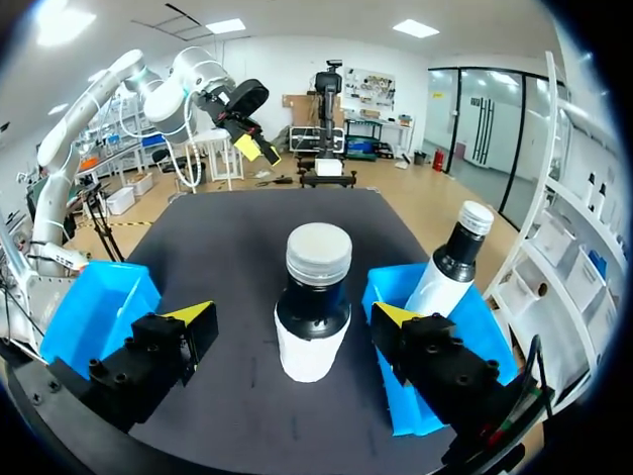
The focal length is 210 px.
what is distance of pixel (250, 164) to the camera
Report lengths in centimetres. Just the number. 325.9
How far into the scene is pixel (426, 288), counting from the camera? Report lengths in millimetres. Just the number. 227
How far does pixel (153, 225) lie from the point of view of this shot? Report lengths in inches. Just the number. 17.8
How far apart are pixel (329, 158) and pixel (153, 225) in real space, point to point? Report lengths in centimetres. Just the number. 230.3
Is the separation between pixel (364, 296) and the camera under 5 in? Nope.
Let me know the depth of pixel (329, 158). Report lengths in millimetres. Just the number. 2471
